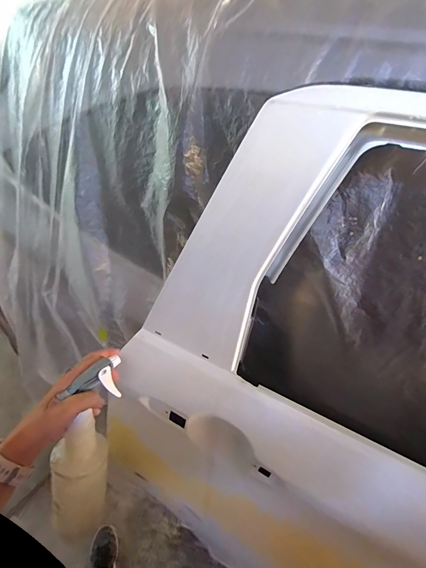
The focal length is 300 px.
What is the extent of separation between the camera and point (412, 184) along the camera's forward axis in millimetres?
376

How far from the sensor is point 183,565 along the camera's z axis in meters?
1.22

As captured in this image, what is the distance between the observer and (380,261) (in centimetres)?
41.0

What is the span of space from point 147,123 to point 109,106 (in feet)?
0.33

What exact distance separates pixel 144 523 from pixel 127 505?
108 millimetres

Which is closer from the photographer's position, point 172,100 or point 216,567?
point 172,100

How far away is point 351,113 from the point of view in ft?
1.04

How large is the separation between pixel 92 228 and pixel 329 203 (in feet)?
1.54

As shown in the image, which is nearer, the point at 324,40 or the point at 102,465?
the point at 324,40

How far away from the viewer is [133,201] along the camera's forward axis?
1.974ft

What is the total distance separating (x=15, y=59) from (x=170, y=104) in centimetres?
54.1

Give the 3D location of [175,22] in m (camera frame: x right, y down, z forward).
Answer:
(-0.063, -0.436, 0.496)

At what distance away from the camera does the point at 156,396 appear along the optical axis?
20.74 inches

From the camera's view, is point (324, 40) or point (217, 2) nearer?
point (324, 40)

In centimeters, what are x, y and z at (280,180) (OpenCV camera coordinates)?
(8.1, -12.4, 35.9)

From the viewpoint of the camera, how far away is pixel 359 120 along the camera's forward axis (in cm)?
31.5

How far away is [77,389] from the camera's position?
1.422ft

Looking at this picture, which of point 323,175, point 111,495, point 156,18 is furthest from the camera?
point 111,495

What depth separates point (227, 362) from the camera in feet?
1.55

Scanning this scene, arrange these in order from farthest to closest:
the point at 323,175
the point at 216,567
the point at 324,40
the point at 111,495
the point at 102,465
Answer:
the point at 111,495 → the point at 216,567 → the point at 102,465 → the point at 324,40 → the point at 323,175

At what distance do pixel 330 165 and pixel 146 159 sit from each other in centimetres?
35.8

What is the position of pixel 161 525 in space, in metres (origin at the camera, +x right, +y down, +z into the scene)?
(-0.229, 1.071, 1.319)

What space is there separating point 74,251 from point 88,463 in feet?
1.43
